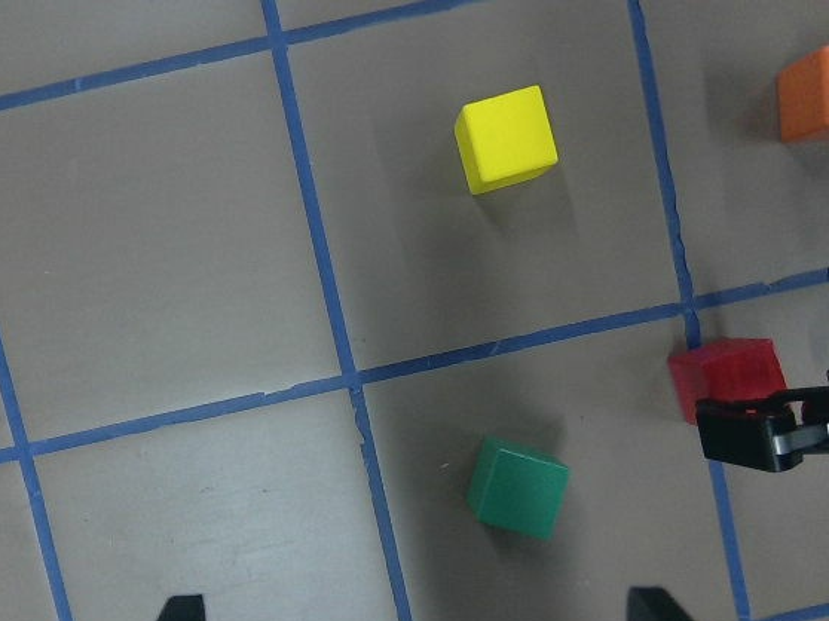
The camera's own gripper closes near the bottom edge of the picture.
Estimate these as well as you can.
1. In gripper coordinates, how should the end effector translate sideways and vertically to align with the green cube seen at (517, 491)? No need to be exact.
The alignment correction needed for the green cube seen at (517, 491) in the gripper frame is 0.09 m to the right and 0.06 m down.
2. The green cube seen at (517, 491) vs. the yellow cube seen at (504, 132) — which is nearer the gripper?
Between the green cube seen at (517, 491) and the yellow cube seen at (504, 132), my fingertips are closest to the green cube.
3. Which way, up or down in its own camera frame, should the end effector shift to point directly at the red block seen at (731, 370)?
The gripper, to aim squarely at the red block seen at (731, 370), must move in the image up.
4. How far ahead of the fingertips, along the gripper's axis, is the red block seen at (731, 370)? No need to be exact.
The remaining forward travel before the fingers are even with the red block seen at (731, 370) is 0.28 m.
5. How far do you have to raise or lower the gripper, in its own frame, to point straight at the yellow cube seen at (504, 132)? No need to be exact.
In the gripper's frame, the vertical correction needed to align with the yellow cube seen at (504, 132) is 0.17 m up.
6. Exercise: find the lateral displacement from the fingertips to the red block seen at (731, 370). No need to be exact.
With respect to the gripper tips, the lateral displacement of the red block seen at (731, 370) is 0.22 m to the right.
